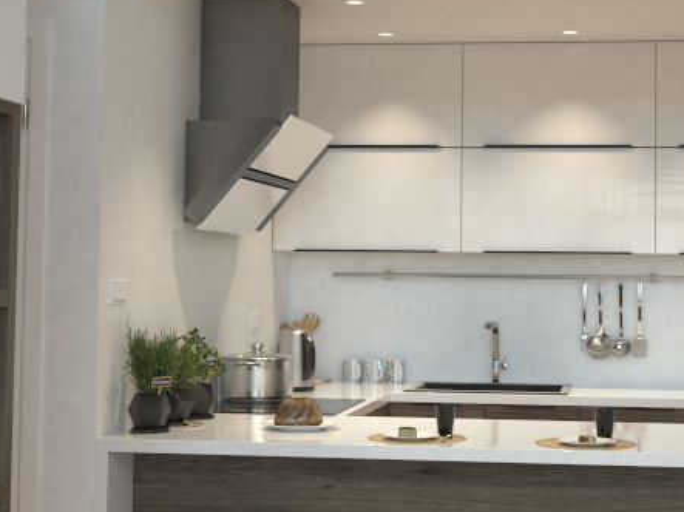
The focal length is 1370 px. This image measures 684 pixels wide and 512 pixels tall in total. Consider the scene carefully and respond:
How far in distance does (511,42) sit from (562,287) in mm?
1165

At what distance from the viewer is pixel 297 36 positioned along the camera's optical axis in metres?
5.36

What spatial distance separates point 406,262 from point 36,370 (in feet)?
8.37

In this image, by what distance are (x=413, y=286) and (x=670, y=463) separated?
2688 mm

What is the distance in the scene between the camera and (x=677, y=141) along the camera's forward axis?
5916mm

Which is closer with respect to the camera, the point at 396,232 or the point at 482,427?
the point at 482,427

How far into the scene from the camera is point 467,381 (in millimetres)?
6407

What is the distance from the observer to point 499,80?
6.08 meters

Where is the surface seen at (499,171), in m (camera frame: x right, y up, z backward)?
(0.70, 0.38, -6.07)

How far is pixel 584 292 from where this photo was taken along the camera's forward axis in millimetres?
6258

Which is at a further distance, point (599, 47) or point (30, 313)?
point (599, 47)

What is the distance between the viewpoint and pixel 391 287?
6482mm

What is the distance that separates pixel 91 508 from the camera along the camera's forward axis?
4227mm

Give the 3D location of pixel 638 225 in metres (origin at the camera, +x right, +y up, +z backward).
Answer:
(1.30, 0.13, -5.94)

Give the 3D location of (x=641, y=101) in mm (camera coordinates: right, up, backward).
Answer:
(1322, 685, -5949)

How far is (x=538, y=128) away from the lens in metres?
6.04

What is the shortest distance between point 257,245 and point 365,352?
0.84 metres

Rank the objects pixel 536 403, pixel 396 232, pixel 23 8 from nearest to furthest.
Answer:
pixel 23 8, pixel 536 403, pixel 396 232

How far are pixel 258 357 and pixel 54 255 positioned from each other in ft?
4.03

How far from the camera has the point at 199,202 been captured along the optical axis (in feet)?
15.9

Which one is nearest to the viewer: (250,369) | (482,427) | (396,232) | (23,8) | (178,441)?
(23,8)

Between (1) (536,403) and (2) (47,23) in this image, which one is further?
(1) (536,403)

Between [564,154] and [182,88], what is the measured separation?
1875mm
